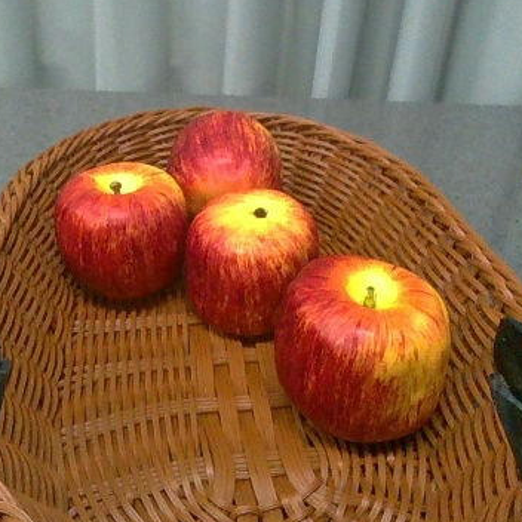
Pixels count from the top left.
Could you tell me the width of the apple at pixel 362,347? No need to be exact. 0.07 m.
